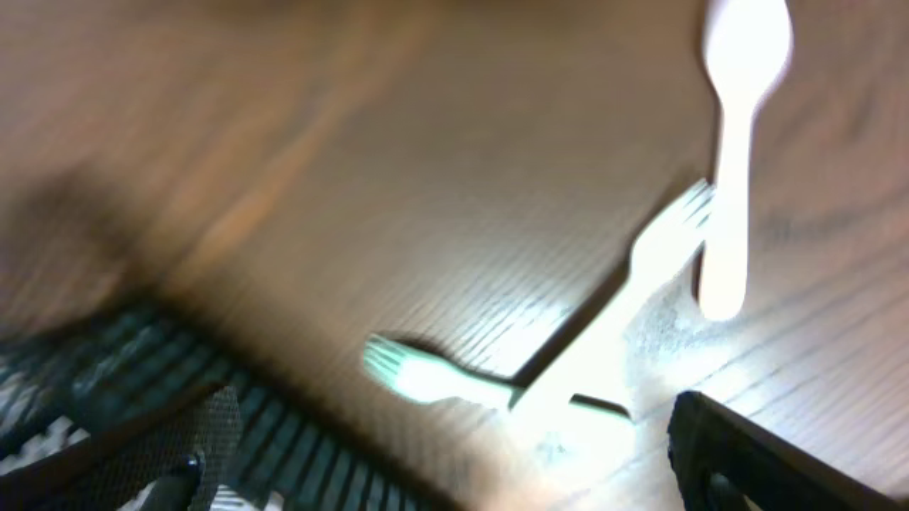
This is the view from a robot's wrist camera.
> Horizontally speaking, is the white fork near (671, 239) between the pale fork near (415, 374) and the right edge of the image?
Yes
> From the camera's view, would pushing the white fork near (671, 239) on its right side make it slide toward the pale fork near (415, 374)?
Yes
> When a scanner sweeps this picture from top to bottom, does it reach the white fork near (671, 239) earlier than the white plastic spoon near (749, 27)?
No
